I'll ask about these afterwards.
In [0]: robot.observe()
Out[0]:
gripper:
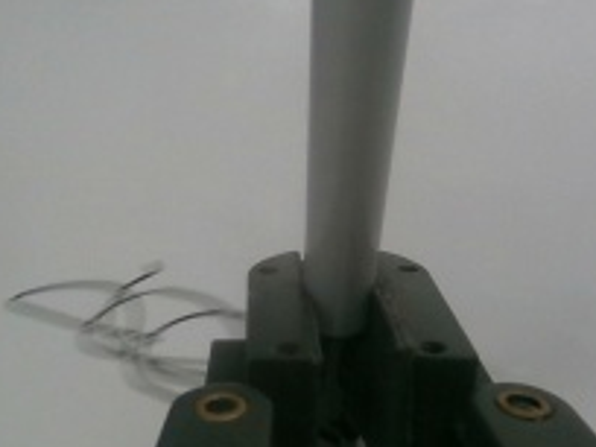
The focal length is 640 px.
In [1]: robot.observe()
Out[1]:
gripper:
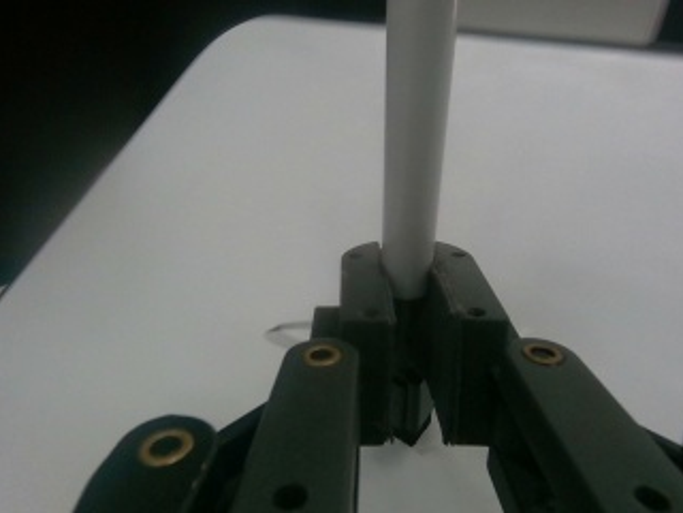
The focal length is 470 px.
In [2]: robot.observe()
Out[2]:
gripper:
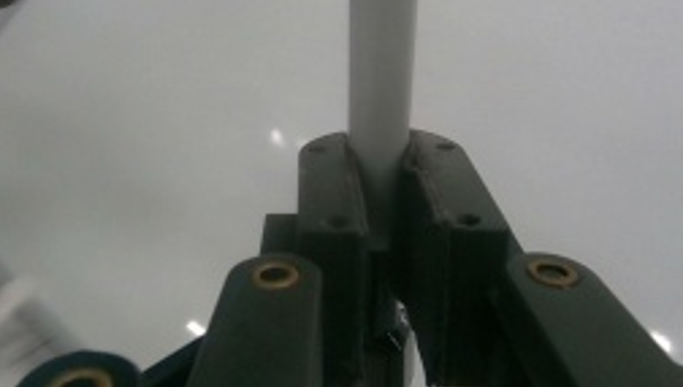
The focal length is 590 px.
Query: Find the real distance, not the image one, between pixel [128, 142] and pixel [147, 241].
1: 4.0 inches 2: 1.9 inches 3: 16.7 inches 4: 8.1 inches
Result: 2
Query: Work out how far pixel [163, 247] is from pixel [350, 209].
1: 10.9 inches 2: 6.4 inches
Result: 2
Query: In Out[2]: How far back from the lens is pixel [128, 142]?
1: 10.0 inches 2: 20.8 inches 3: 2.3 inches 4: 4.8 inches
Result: 1
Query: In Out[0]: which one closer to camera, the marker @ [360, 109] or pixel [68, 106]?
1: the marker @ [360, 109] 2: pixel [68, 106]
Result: 1
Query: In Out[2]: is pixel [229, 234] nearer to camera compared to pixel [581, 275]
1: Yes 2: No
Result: 2
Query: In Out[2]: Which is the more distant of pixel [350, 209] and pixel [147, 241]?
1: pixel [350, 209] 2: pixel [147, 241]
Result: 2
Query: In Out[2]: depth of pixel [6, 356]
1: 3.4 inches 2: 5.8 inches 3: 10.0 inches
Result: 3
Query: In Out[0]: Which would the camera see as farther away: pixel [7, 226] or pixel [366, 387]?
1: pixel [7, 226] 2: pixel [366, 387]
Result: 1
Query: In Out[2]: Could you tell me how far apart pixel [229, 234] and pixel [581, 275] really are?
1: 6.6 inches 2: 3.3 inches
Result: 1
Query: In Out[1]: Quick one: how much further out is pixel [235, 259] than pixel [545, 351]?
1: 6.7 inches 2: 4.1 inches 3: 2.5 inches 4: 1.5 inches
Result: 2
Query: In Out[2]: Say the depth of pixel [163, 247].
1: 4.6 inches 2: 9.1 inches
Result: 2
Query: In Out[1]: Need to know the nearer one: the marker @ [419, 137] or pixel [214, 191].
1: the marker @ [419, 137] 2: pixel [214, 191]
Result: 1
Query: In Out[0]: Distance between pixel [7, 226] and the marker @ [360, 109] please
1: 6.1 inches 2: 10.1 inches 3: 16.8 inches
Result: 1
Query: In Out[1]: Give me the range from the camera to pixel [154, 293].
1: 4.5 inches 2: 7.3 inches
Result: 2
